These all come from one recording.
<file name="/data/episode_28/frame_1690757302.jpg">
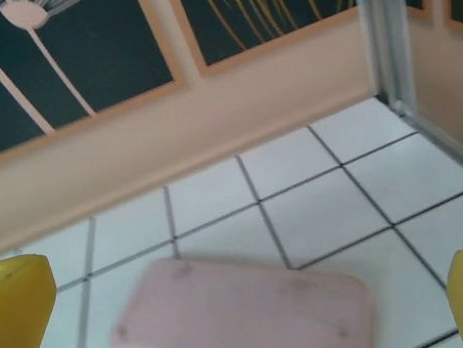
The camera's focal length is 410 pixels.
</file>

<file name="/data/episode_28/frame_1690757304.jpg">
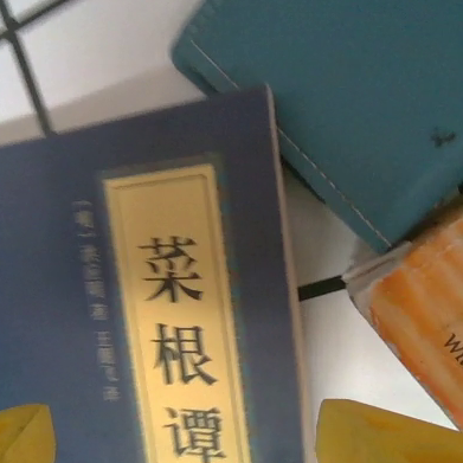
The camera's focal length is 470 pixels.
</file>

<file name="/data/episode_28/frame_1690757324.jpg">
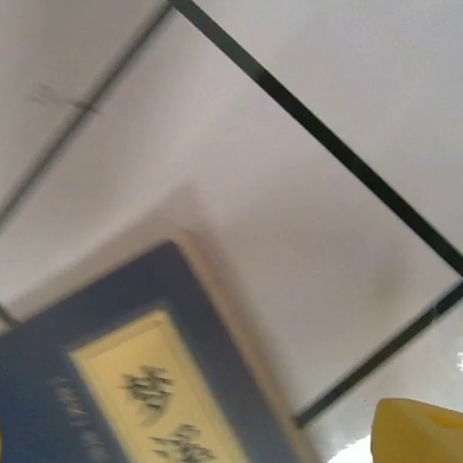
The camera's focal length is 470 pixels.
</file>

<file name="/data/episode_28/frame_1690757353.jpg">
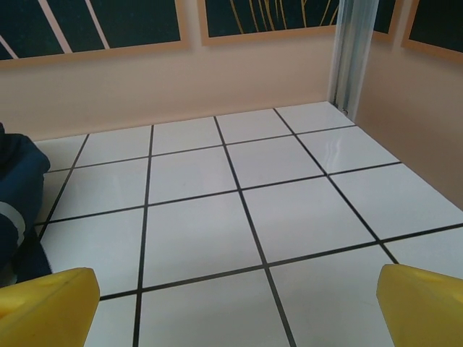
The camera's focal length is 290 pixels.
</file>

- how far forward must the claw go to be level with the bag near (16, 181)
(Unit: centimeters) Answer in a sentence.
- Depth-wise, along the approach, the bag near (16, 181) lies in front of the fingers by 14.9 cm.
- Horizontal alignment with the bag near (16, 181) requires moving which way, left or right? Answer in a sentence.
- To center on the bag near (16, 181), the arm must translate left.
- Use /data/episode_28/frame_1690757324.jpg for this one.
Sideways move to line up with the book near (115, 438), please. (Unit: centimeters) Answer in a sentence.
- The left/right displacement of the book near (115, 438) relative to the tool tip is 1.8 cm left.
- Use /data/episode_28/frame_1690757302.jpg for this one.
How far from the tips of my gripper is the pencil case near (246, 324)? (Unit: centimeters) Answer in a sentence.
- The pencil case near (246, 324) sits 23.2 cm from the gripper's fingertips.
